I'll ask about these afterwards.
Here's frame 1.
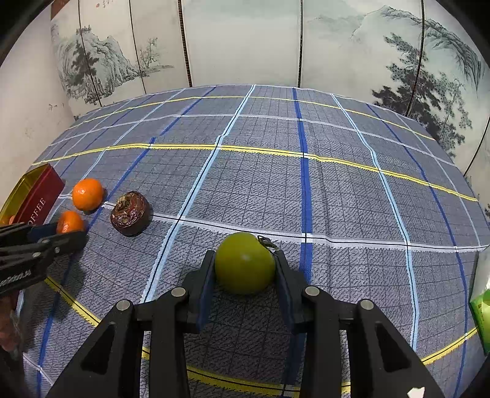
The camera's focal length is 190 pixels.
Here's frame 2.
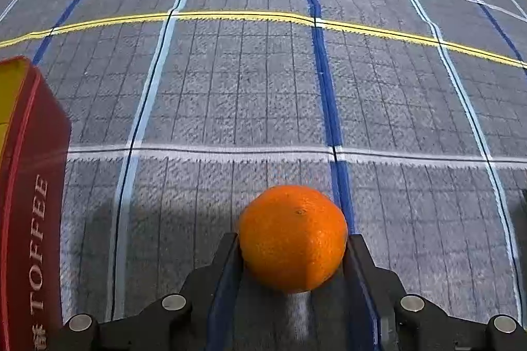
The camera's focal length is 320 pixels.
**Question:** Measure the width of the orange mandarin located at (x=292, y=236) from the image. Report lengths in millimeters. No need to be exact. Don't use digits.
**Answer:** Thirty-seven millimetres

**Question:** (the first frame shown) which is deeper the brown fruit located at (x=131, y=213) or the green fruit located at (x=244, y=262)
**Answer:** The brown fruit

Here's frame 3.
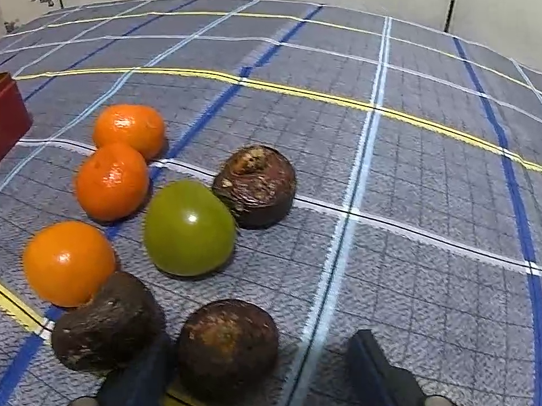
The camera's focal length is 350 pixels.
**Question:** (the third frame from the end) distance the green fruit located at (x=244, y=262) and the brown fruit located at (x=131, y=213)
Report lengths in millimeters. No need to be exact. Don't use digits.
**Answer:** One hundred four millimetres

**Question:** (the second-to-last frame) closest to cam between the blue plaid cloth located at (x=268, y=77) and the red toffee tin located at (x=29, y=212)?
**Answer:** The red toffee tin

